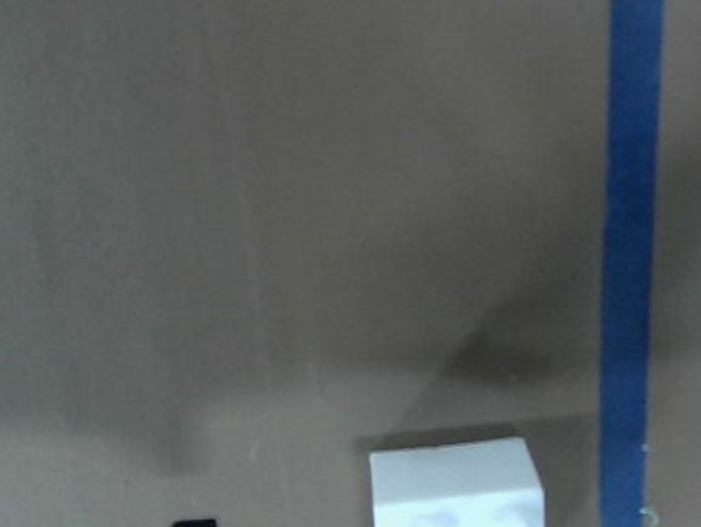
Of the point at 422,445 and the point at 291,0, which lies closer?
the point at 291,0

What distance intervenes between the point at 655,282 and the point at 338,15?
8.2 cm

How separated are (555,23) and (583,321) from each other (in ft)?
0.197

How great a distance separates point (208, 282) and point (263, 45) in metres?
0.046

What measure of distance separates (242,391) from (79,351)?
0.032 meters

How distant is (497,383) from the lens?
179 mm

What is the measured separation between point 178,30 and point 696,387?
0.126m

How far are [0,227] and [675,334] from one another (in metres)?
0.134

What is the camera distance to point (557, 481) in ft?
0.610

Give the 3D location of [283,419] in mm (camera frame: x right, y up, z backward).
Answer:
(-13, -31, -180)

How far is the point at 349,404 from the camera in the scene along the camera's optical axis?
17.9cm

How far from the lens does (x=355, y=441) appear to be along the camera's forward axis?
0.597 feet

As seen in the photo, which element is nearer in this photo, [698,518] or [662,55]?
[662,55]

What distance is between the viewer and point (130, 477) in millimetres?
183

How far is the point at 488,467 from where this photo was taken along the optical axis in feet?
0.568

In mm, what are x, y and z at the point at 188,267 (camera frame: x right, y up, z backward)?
(-31, -1, -170)

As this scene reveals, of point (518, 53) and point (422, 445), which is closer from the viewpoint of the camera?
point (518, 53)

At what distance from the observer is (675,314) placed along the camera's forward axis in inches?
6.88

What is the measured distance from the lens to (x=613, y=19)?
156mm

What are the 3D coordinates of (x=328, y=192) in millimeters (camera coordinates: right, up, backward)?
(-4, 14, -165)

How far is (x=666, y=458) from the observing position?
0.185 metres
